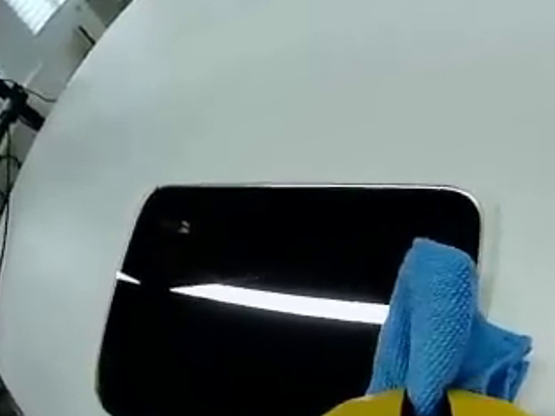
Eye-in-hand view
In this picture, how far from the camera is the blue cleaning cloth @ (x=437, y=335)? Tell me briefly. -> The depth of the blue cleaning cloth @ (x=437, y=335) is 0.094 meters.
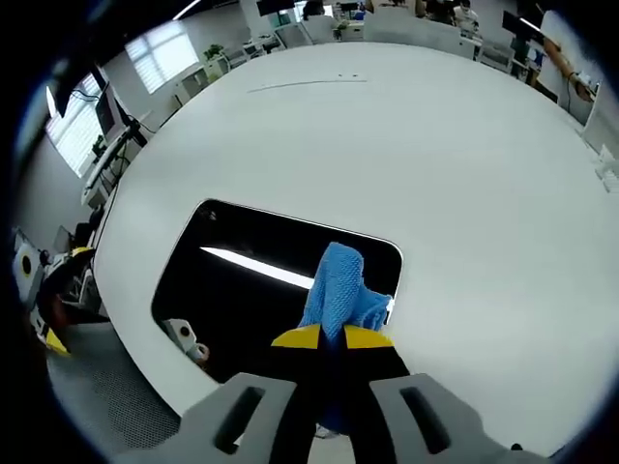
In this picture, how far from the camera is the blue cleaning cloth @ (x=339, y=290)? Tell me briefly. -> The depth of the blue cleaning cloth @ (x=339, y=290) is 0.108 meters.
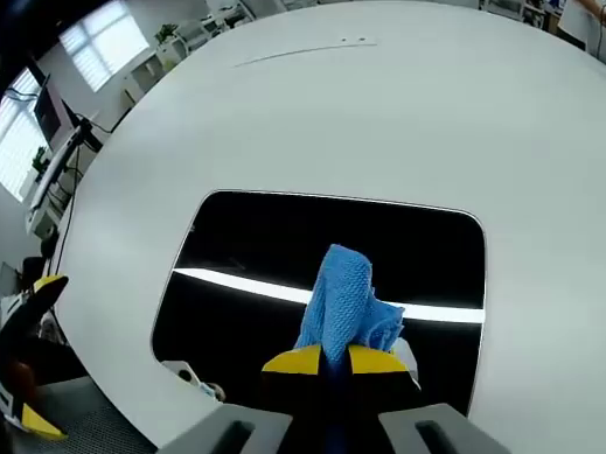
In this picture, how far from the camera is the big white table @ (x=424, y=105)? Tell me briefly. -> The depth of the big white table @ (x=424, y=105) is 0.215 meters.
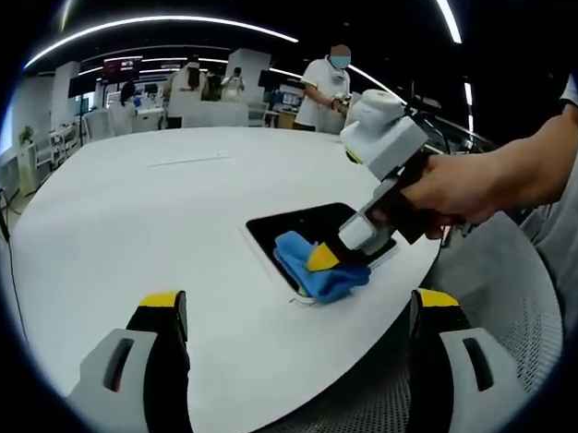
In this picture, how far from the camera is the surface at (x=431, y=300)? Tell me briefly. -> The depth of the surface at (x=431, y=300) is 0.074 meters.
